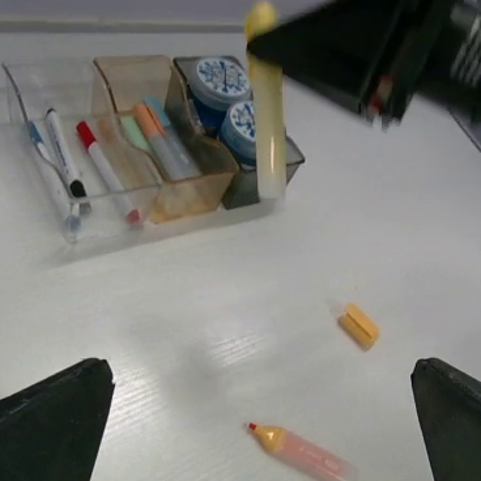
Question: how far is the yellow marker at (353,320) in front of gripper along the direction its pointing
Give it in millimetres. Roughly is fine.
Answer: approx. 236 mm

Question: Is the orange marker at (305,455) less than 400 mm away from the gripper tips or not?
Answer: yes

Question: If the gripper were to line up with the yellow marker at (353,320), would it shift left or right?
Answer: right

